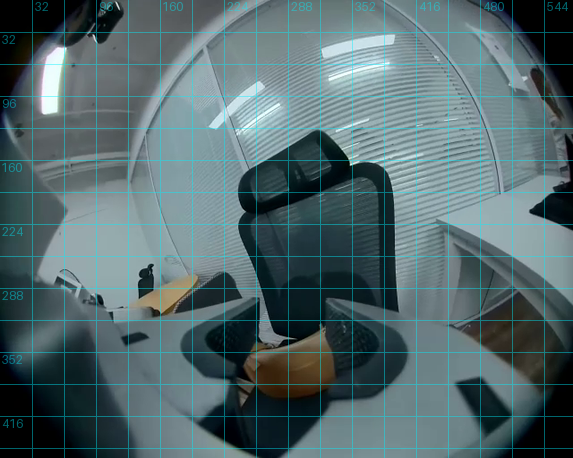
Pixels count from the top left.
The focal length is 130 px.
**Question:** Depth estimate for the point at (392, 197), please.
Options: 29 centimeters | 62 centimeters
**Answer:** 29 centimeters

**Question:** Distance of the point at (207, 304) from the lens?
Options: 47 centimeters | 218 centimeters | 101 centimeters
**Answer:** 47 centimeters

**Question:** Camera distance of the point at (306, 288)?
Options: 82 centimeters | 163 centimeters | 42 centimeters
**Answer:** 42 centimeters

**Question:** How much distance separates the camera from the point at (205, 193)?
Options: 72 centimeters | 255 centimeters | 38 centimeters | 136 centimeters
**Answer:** 72 centimeters

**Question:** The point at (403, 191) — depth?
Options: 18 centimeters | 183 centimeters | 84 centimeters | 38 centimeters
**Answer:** 38 centimeters

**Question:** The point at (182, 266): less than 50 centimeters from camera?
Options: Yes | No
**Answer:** No

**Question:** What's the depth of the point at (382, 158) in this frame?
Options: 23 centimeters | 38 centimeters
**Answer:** 38 centimeters

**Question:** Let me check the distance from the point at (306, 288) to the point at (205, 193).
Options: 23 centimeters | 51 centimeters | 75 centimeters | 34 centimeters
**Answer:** 75 centimeters

